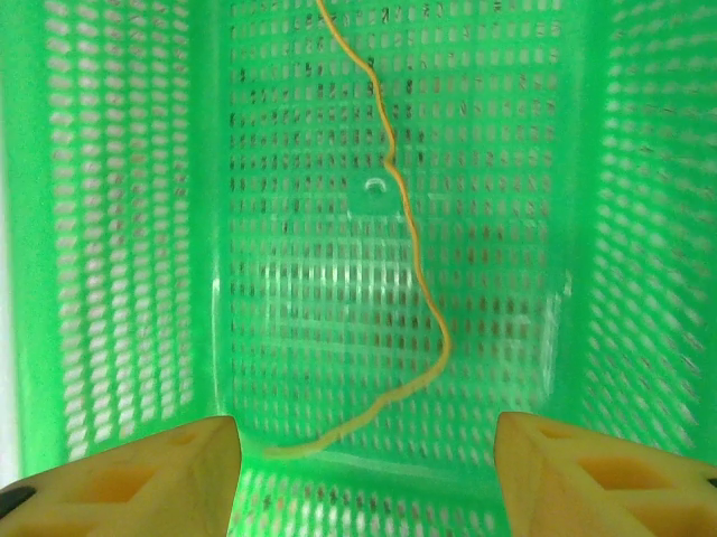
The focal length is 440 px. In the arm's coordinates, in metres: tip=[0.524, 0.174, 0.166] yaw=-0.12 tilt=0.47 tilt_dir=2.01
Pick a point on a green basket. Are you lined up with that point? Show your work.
Green basket: at (210, 243)
Going straight down, the gripper lands at: (433, 325)
Gap right in the image ≈ -0.125 m
Gap up in the image ≈ 0.045 m
Image right, in the arm's axes = (cos(yaw), sin(yaw)) = (cos(-0.12), sin(-0.12)) = (0.993, -0.120)
Image up, in the arm's axes = (-sin(yaw), cos(yaw)) = (0.120, 0.993)
Move = gap right × image right + gap up × image up = -0.125 × (0.993, -0.120) + 0.045 × (0.120, 0.993) = (-0.119, 0.060) m
Goal = tip + move = (0.524, 0.174) + (-0.119, 0.060) = (0.405, 0.234) m
Distance to move = √((-0.119)² + 0.060²) = 0.133 m
Lined up (within 0.02 m)? 0.133 ≥ 0.02, so no
